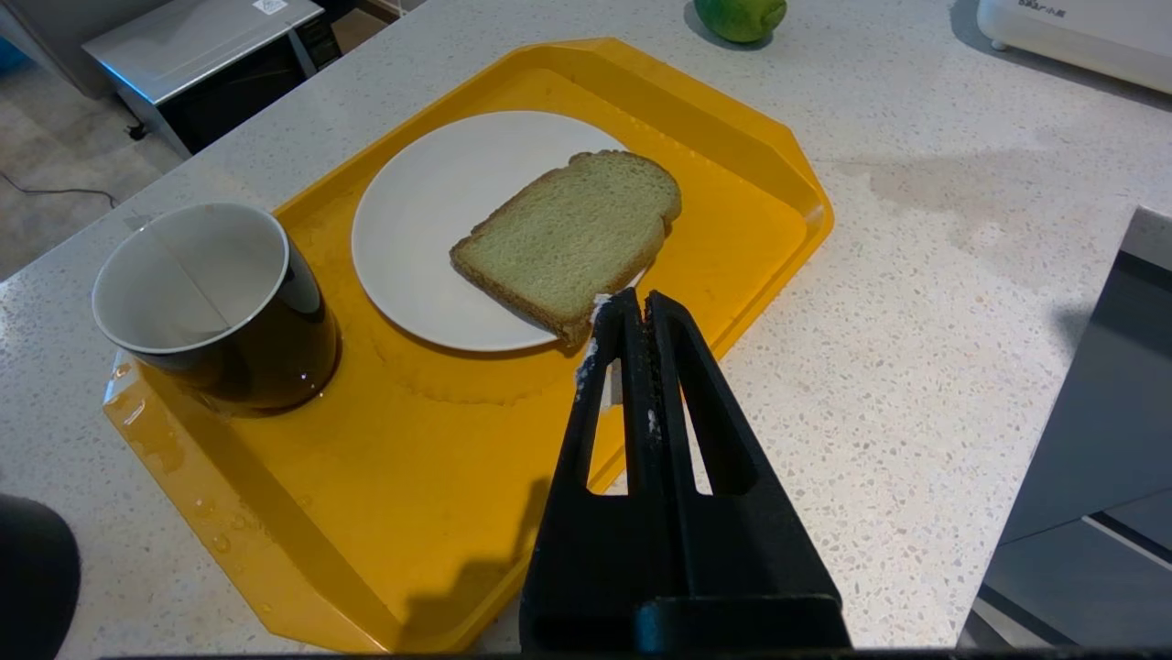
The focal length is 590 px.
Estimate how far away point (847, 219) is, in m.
0.415
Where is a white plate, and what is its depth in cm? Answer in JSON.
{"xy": [458, 172], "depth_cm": 43.0}
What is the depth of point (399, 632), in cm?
28.5
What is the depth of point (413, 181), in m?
0.422
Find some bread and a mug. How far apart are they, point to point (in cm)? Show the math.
Bread: at (568, 241), depth ≈ 36.8 cm
Mug: at (209, 303), depth ≈ 35.1 cm
Difference in the image plane ≈ 21.8 cm
Depth difference = 36.8 − 35.1 = 1.7 cm
Total distance = √(difference in the image plane² + depth difference²) = √(21.8² + 1.7²) = 21.9 cm
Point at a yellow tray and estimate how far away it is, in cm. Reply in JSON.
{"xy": [360, 500], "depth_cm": 32.1}
